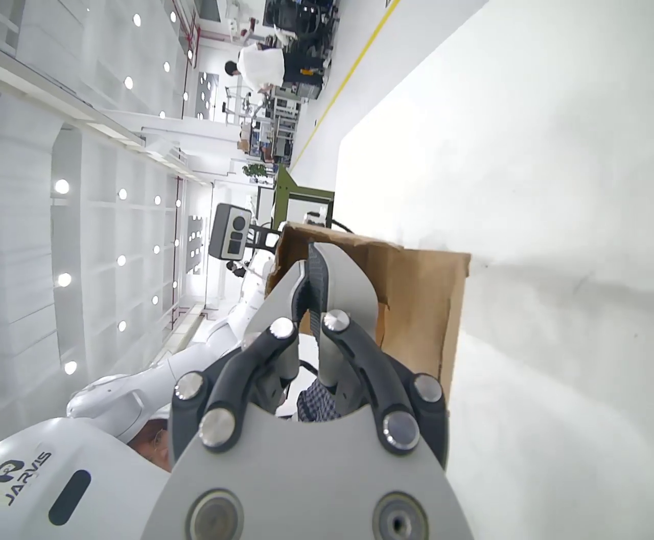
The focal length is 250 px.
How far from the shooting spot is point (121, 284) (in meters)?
4.501

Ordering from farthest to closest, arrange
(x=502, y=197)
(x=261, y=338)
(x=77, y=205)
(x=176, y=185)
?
(x=176, y=185)
(x=77, y=205)
(x=502, y=197)
(x=261, y=338)

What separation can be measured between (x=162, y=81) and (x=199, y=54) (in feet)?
3.922

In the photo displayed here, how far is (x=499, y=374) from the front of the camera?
222 millimetres

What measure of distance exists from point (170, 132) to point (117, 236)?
2.174 m

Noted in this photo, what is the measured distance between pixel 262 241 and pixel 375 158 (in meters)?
0.308

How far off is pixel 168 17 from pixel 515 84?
7242mm

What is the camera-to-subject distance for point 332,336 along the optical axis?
0.083m

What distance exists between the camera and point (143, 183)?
4950 millimetres

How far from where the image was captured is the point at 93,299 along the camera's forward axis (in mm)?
3905

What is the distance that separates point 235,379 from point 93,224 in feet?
17.757

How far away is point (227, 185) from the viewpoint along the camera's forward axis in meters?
5.916

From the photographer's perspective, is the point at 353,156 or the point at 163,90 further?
the point at 163,90

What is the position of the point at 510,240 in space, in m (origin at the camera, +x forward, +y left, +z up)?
(0.223, -0.178, 0.013)

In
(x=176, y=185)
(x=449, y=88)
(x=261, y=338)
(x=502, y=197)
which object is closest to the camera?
(x=261, y=338)

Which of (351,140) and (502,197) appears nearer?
(502,197)

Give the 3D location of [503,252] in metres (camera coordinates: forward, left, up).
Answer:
(0.230, -0.175, 0.002)

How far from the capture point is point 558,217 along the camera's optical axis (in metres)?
0.183

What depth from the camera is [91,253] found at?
3830 millimetres

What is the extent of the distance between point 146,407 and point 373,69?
7.344ft

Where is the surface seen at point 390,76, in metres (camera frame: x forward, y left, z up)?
(1.506, -0.428, 1.131)

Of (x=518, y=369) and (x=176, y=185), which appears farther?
(x=176, y=185)

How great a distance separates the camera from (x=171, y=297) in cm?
606.1
